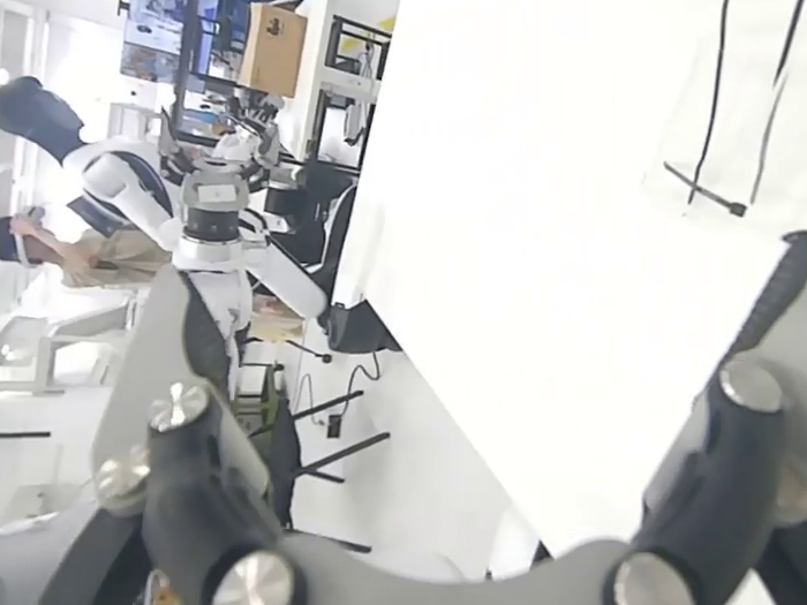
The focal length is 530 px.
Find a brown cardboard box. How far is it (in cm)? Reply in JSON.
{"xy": [277, 31], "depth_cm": 178.2}
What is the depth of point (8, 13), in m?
4.568
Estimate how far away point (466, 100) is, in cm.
52.1
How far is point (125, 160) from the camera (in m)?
1.663
